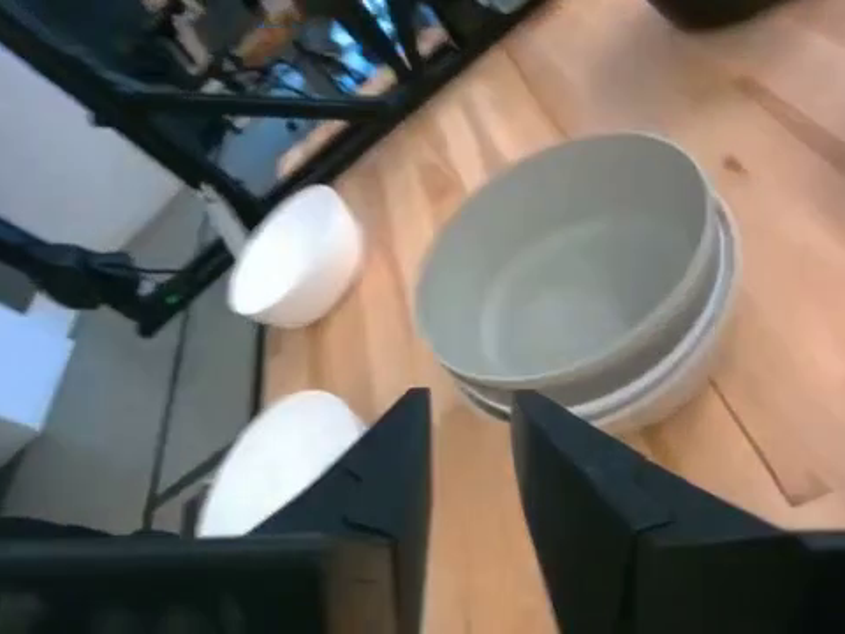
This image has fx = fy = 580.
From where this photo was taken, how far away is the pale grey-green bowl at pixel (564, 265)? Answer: 37.9 centimetres
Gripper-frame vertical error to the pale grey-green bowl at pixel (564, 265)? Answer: 4.6 centimetres down
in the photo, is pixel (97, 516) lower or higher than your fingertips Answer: lower
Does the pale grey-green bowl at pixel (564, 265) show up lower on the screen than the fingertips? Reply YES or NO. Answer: NO
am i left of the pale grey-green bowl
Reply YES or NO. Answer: YES
